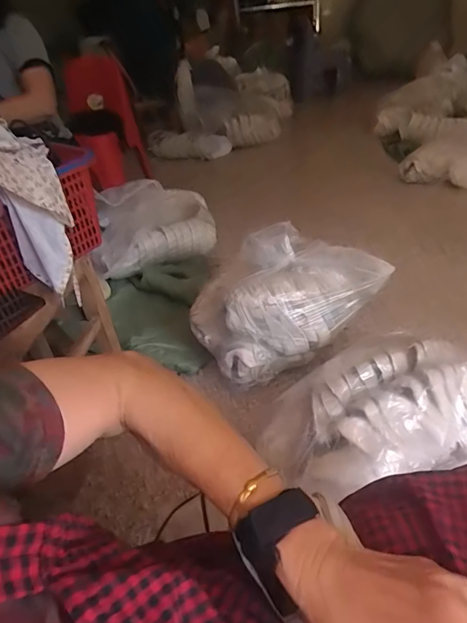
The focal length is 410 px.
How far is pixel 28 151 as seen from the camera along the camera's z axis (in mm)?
590

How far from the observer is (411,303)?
1.245m

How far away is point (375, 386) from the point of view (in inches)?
29.99

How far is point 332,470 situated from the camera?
2.381ft

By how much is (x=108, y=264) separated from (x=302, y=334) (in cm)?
65.2

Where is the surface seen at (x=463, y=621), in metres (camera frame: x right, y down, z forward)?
(0.123, 0.166, 0.222)

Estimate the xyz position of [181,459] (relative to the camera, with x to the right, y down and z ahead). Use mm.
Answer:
(-39, 112, 314)

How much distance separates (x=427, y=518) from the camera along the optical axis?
32.4 centimetres

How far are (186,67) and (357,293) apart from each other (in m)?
2.007

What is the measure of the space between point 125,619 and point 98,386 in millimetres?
160

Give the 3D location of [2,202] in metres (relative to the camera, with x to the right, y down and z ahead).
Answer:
(-0.316, -0.149, 0.565)

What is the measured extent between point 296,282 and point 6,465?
29.24 inches

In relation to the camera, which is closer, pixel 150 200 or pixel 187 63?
pixel 150 200

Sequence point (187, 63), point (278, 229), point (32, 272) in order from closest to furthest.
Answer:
point (32, 272)
point (278, 229)
point (187, 63)

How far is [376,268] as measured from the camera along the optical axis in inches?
36.85

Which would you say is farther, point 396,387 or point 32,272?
point 396,387

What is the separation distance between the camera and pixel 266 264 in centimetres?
98.4

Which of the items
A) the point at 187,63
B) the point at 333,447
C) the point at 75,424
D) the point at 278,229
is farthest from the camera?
the point at 187,63

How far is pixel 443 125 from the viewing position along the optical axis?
2.181m

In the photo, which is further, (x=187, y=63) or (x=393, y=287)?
(x=187, y=63)

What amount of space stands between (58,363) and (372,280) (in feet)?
2.516

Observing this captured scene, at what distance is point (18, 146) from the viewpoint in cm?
57.4

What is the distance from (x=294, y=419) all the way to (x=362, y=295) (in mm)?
324
